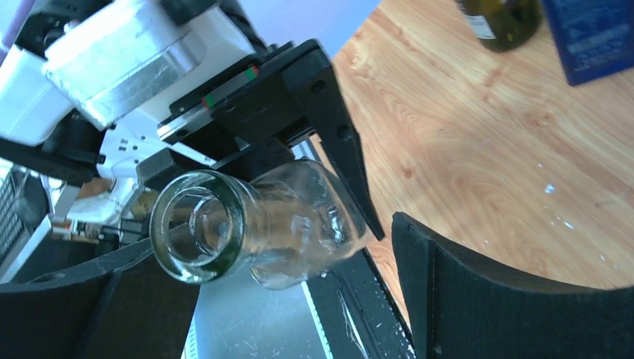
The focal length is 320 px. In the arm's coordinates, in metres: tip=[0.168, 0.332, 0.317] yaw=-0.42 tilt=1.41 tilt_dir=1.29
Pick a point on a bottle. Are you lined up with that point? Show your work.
Bottle: pixel (505, 20)
Going straight down, the gripper lands at: (493, 294)
Gap right in the image: about 0.105 m
Gap up in the image: about 0.289 m
Image right, in the arm's axes = (cos(yaw), sin(yaw)) = (cos(-0.42), sin(-0.42)) = (0.913, -0.408)
Image up, in the arm's axes = (-sin(yaw), cos(yaw)) = (0.408, 0.913)
Move = gap right * image right + gap up * image up = 0.105 * (0.913, -0.408) + 0.289 * (0.408, 0.913) = (0.214, 0.221) m
Goal = tip + move = (0.168, 0.332) + (0.214, 0.221) = (0.382, 0.553) m
Distance to move = sqrt(0.214^2 + 0.221^2) = 0.308 m
Lined up (within 0.02 m)? 0.308 >= 0.02, so no
